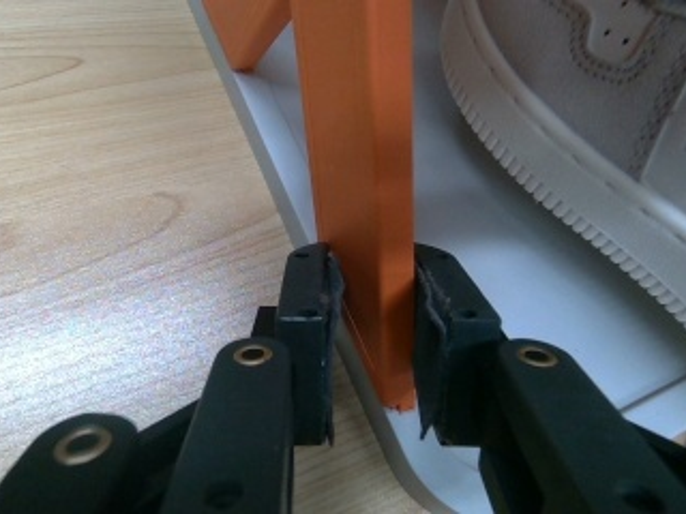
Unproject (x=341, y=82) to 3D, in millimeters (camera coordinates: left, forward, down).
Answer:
(0, 68, -25)

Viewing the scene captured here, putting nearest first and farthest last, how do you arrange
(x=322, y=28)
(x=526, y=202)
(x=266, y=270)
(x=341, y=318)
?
(x=322, y=28)
(x=341, y=318)
(x=266, y=270)
(x=526, y=202)

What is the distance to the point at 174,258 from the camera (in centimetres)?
12.1

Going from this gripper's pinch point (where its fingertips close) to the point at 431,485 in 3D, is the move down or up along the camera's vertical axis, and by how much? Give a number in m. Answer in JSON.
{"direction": "down", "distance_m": 0.040}

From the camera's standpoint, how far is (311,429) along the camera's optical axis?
7.4 centimetres

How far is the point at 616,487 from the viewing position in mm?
49

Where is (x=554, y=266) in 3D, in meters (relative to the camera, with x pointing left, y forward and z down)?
(-0.060, 0.135, 0.003)

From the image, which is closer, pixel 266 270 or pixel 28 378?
pixel 28 378

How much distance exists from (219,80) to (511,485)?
145mm

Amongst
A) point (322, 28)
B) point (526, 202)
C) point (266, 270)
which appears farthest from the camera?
point (526, 202)

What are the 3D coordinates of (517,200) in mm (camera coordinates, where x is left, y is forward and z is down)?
(-54, 146, -17)

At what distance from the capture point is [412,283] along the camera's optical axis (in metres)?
0.079

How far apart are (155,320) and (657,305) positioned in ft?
0.452

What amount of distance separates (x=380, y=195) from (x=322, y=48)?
24 mm

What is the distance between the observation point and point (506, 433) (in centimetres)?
6.7

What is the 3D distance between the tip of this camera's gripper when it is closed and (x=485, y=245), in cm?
4.3

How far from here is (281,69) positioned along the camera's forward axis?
0.150m

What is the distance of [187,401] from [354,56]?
82 millimetres

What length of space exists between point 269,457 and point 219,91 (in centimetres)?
13.3

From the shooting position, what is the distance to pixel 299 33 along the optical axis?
0.251 ft

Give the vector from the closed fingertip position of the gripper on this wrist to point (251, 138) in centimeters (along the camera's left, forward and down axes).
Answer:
(3.2, 2.7, -4.4)

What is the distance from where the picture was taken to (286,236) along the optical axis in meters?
0.131

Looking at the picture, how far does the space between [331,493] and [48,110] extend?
5.28 inches

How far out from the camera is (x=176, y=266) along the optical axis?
120 mm

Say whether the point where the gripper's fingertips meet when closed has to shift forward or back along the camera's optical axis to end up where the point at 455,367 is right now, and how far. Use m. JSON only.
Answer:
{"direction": "back", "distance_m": 0.041}
